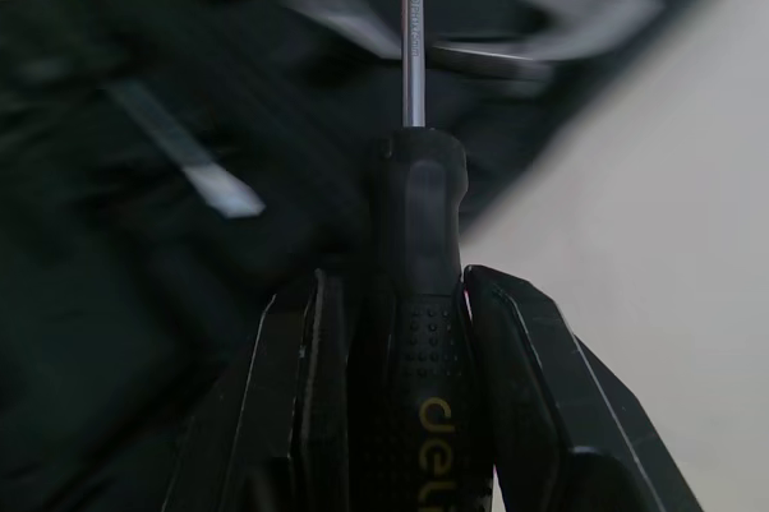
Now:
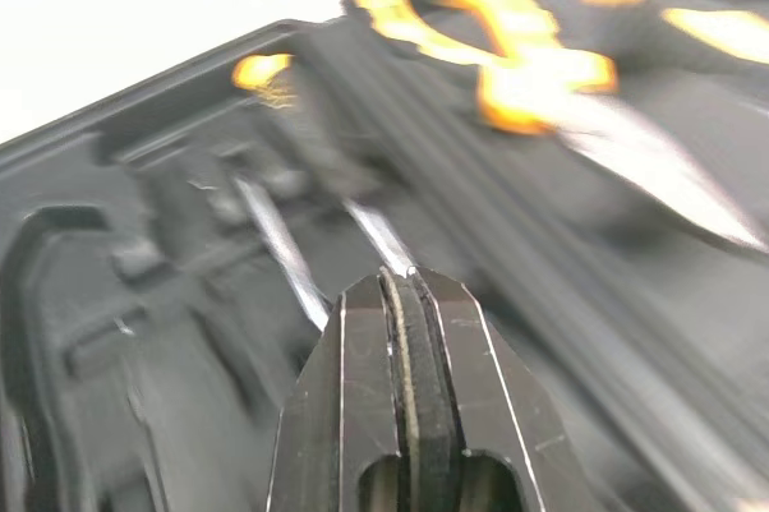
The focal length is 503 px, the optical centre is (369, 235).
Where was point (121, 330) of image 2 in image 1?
out of view
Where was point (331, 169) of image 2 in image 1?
[80, 53]
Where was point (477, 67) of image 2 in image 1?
out of view
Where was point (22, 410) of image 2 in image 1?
out of view
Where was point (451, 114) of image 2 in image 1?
out of view
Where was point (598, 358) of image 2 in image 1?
[299, 164]
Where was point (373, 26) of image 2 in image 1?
out of view
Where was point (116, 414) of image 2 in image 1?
out of view
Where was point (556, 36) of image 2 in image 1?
out of view
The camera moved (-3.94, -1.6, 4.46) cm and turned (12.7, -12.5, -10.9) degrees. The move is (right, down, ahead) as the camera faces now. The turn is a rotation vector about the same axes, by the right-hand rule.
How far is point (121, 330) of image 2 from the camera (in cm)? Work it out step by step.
In image 1: out of view, so can't triangulate
Estimated depth ≈ 15.2 cm
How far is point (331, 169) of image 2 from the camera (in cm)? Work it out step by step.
In image 1: (80, 53)
Lens distortion: small
With the camera's turn undone = (80, 53) rotated by (-12.7, 12.5, 10.9) degrees = (246, 147)
Disparity in x = 246 - 331 = -85 px
Pixels from centre = 246 - 369 = -123 px
Depth = (focal length * move right - pixels from centre * move ahead) / disparity = (503 * (-3.94) - (-123) * 4.46) / (-85) = (-1981.82 - (-548.58)) / (-85) = -1433.24 / (-85) = 16.9 cm
